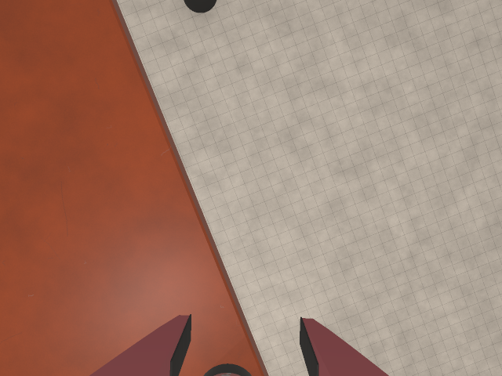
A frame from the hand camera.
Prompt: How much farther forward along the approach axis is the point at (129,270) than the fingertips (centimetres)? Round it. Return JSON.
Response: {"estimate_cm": 18}

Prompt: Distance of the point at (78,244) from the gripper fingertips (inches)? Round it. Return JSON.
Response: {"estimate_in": 9}

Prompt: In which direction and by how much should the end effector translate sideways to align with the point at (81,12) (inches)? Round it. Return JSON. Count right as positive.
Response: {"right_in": -5}

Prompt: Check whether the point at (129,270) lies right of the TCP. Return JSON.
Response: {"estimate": false}

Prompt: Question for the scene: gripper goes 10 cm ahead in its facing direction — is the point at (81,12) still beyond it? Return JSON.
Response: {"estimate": true}

